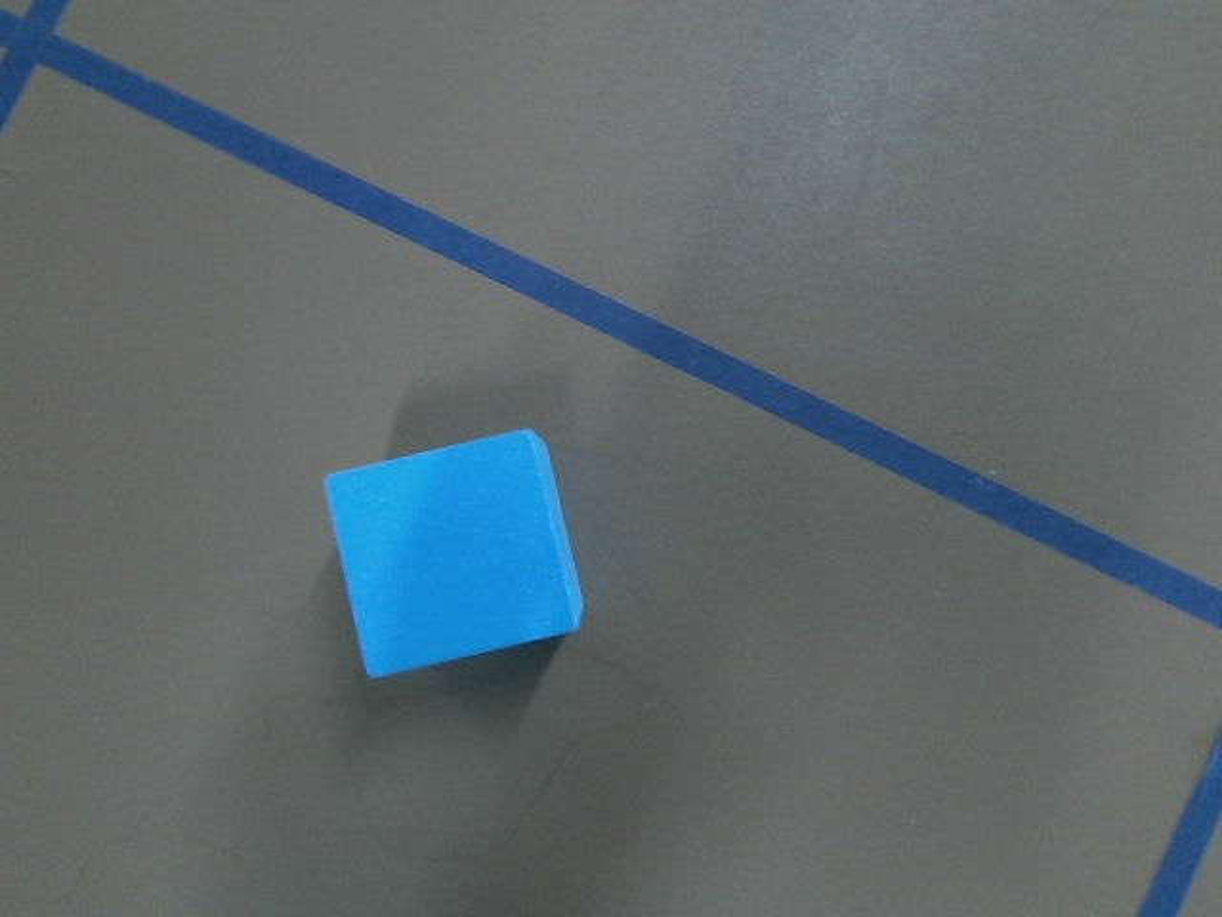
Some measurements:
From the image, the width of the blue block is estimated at 5.1 centimetres.
